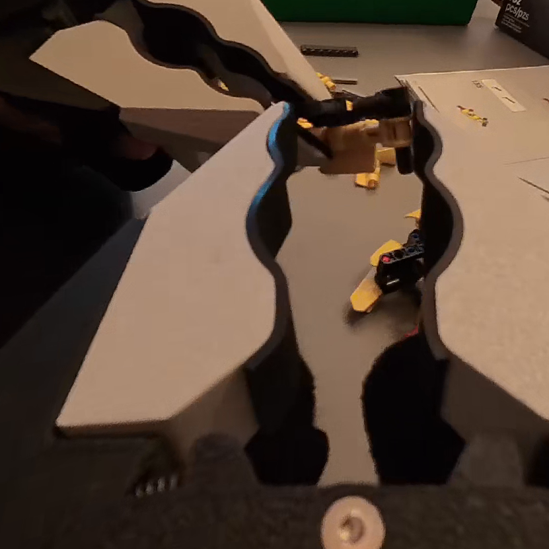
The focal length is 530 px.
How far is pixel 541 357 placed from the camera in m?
0.069

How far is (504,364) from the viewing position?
69mm

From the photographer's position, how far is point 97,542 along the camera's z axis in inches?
2.31

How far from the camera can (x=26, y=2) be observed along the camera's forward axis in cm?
18.0

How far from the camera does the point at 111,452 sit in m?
0.069

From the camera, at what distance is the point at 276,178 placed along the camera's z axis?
0.341 feet
